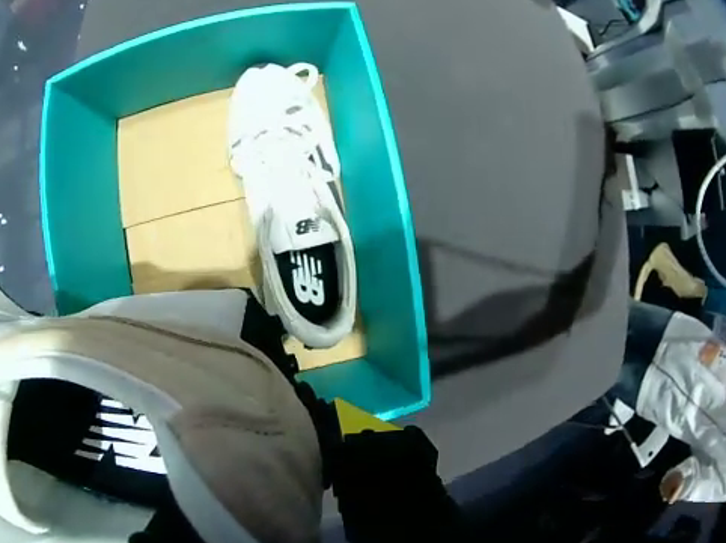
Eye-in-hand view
To guard the shoe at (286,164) against a sideways collision with the shoebox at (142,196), on which side of the shoe should a bumper go, right or left?
Left
Which border of the image, right or left, is farther from the shoebox?
Right
